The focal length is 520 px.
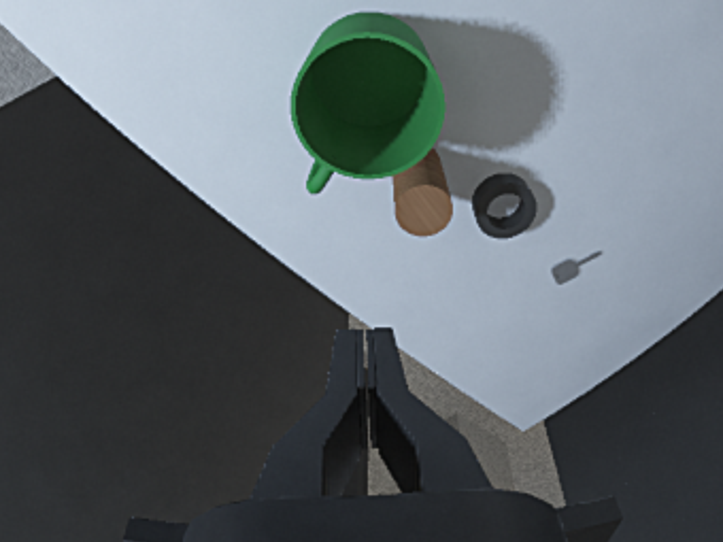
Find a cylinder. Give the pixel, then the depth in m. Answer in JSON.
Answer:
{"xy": [422, 196], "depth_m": 0.336}

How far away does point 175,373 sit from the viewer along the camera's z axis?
73.4cm

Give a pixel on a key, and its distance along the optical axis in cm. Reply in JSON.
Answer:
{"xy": [570, 268], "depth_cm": 45.5}

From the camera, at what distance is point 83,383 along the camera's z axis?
23.80 inches

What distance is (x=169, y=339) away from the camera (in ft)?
2.50

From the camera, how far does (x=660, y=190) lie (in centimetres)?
41.0

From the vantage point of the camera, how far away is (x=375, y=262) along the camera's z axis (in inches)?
18.01

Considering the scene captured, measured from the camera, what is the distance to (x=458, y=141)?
390mm

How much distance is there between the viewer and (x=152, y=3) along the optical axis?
12.97 inches

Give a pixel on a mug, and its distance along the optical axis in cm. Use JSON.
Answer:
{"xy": [366, 100], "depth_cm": 36.9}
